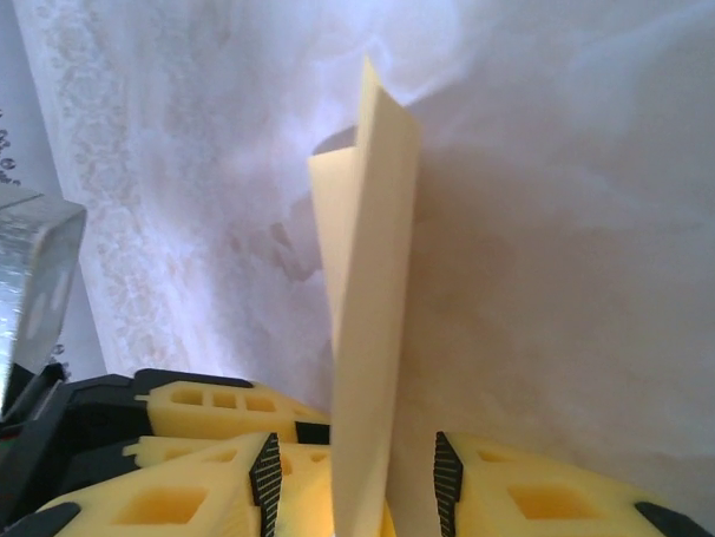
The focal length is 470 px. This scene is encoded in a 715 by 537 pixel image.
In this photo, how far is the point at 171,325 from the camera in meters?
0.293

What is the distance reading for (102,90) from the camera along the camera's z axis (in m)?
0.299

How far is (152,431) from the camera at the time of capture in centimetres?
13.7

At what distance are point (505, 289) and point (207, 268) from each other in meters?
0.163

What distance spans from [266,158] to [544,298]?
0.340ft

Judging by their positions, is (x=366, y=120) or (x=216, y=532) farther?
(x=366, y=120)

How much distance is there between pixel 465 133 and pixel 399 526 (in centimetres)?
11.7

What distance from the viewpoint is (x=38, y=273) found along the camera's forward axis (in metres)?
0.094

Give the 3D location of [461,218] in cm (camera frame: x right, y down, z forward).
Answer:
(2.2, -1.0, 9.7)

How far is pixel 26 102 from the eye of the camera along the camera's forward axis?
56.1 cm

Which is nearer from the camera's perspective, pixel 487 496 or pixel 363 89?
pixel 487 496

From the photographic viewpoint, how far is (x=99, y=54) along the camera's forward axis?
11.21 inches

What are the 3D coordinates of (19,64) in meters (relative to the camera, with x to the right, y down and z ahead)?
(-0.406, -0.245, 0.556)

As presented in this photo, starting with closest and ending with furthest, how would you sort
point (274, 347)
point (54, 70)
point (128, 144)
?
point (274, 347) < point (128, 144) < point (54, 70)

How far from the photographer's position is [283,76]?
137 mm

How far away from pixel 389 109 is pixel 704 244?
0.215 feet

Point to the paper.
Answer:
(373, 285)

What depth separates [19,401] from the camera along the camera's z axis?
0.137 metres
